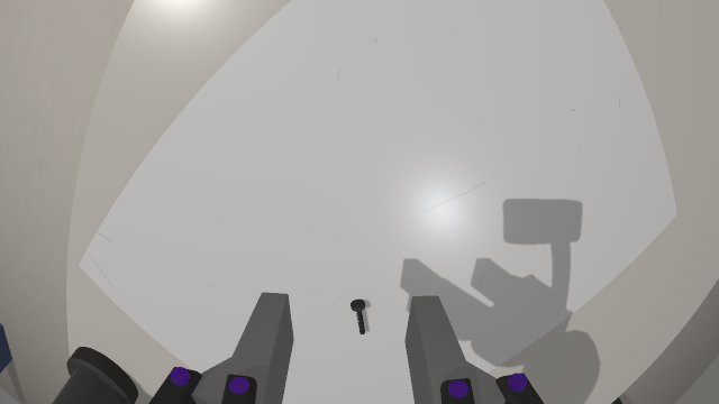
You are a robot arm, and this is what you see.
Of the bolt near 358,306 and point 2,194, the one nearer the lens is the bolt near 358,306.
Looking through the camera, point 657,299 is about 24.1 cm away.
The camera's distance to point 121,358 is greater than its distance to point 458,276 by 3.6 cm.
The distance between the lens and point 469,327 is 22.9 cm.
Between point 652,17 and point 3,247, the one that lies farther from the camera is point 3,247.
Measured in 3D, the distance from point 458,276 to the bolt near 358,306 is 6.9 cm.
